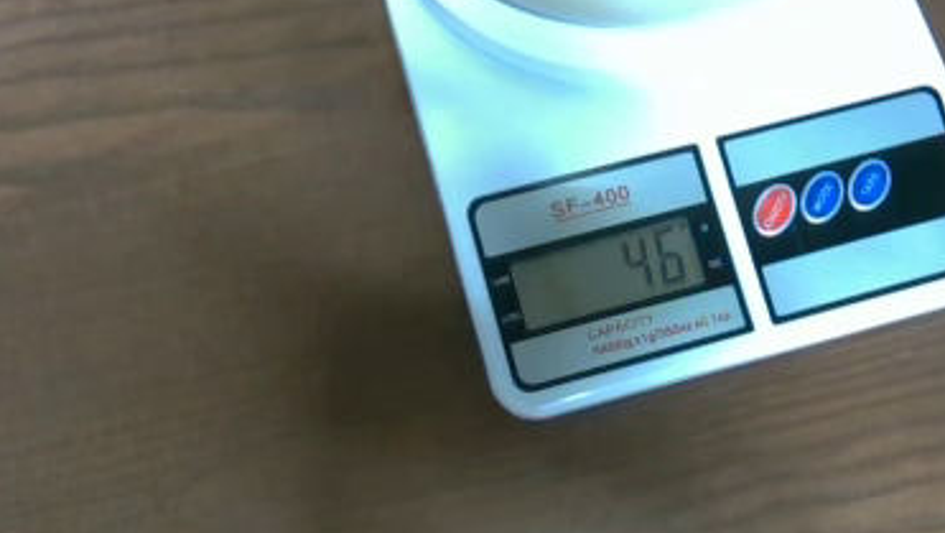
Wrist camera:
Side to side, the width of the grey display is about 2 centimeters.
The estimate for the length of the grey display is 5 centimeters.
